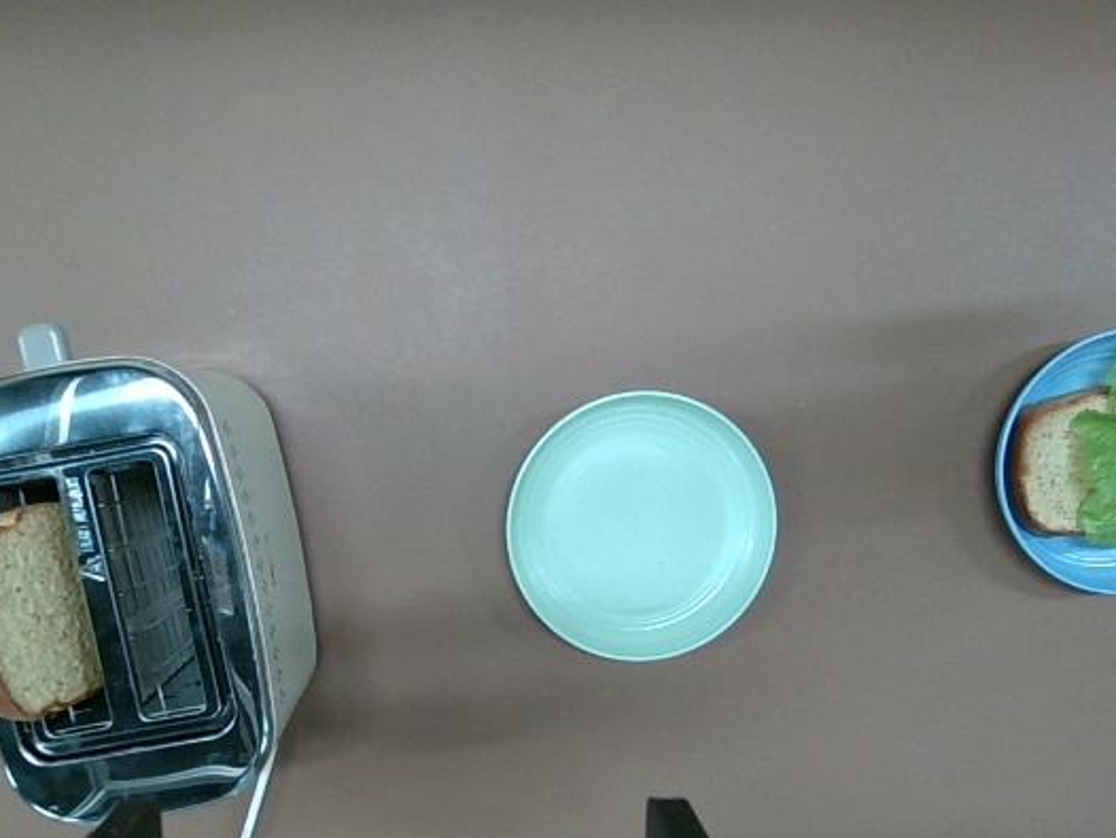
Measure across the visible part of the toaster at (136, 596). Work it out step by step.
Actual size ≈ 24.6 cm
Edge pixels: (81, 360), (186, 806)
Apparent size = √((186 - 81)² + (806 - 360)²) = 458 px
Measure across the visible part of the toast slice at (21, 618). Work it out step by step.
Actual size ≈ 10.4 cm
Edge pixels: (0, 515), (42, 715)
Apparent size = √((42 - 0)² + (715 - 515)²) = 204 px
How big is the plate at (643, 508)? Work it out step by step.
Actual size ≈ 20.0 cm
Edge pixels: (641, 391), (641, 660)
Apparent size = 660 - 391 = 269 px
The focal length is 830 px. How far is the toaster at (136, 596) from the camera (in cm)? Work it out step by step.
Depth = focal length · actual size / apparent size = 830 · 24.6 / 458 = 44.6 cm
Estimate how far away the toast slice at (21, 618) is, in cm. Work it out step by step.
Depth = focal length · actual size / apparent size = 830 · 10.4 / 204 = 42.3 cm
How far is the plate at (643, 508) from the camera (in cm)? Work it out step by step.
Depth = focal length · actual size / apparent size = 830 · 20.0 / 269 = 61.7 cm
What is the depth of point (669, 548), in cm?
61.9
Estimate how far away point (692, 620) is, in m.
0.620
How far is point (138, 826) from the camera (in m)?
0.140
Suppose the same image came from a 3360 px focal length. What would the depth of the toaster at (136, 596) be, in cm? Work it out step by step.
Depth = focal length · actual size / apparent size = 3360 · 24.6 / 458 = 180.5 cm
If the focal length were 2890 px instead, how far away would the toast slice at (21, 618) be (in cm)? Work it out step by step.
Depth = focal length · actual size / apparent size = 2890 · 10.4 / 204 = 147.3 cm
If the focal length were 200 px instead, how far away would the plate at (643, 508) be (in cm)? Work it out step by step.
Depth = focal length · actual size / apparent size = 200 · 20.0 / 269 = 14.9 cm
